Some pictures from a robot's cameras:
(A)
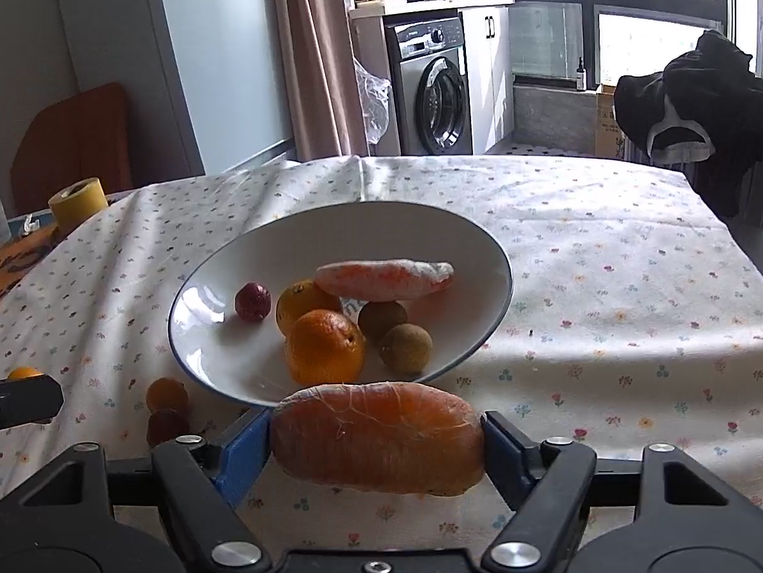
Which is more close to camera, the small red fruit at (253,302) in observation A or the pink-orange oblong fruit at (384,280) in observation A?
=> the pink-orange oblong fruit
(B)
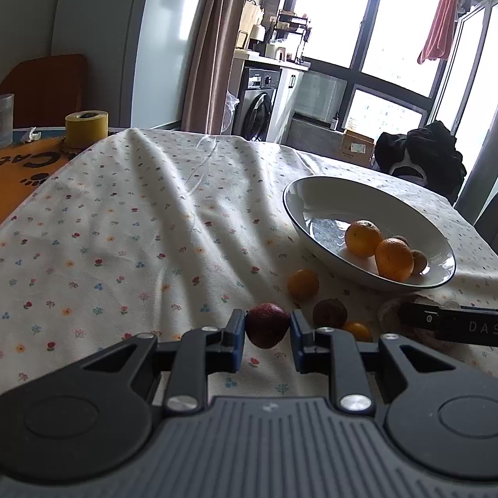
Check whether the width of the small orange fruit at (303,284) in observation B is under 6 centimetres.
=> yes
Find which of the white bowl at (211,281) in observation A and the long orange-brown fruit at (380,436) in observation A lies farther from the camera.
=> the white bowl
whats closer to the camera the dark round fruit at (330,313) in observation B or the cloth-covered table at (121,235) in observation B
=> the dark round fruit
